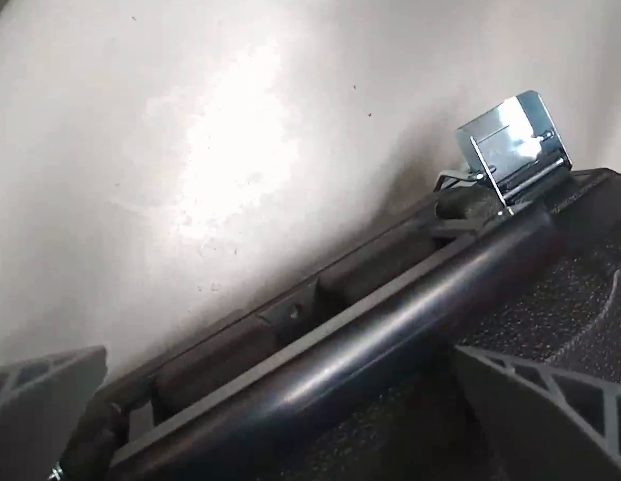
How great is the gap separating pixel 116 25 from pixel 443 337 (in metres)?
0.172

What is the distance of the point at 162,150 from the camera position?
20.0cm

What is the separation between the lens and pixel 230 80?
20.8cm

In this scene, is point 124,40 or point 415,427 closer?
point 415,427

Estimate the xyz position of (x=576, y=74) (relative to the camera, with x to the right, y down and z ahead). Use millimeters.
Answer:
(143, -88, 265)

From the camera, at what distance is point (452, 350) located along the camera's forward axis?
0.387 feet

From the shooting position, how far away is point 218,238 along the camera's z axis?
207 mm

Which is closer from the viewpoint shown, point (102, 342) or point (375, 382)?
point (375, 382)

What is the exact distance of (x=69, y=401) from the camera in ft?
0.312

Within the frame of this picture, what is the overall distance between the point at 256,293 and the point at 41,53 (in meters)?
0.129

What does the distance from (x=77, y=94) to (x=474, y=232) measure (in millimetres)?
157

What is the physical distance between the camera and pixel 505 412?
0.093 m

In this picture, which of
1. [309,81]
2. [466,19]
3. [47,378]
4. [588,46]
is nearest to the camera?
[47,378]

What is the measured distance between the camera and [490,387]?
9.7 centimetres

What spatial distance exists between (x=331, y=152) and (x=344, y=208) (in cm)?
2.5

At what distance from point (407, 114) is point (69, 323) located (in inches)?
6.68

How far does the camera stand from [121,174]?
196 millimetres

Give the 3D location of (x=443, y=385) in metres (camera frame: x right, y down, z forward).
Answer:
(0.030, 0.033, 0.117)

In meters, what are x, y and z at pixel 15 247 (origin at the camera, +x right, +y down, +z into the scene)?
(-0.112, 0.003, 0.184)

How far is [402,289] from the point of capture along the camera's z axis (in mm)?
116

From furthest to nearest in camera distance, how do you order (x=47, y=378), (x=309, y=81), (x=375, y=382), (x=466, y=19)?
(x=466, y=19), (x=309, y=81), (x=375, y=382), (x=47, y=378)

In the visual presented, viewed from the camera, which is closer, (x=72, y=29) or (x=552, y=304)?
(x=552, y=304)
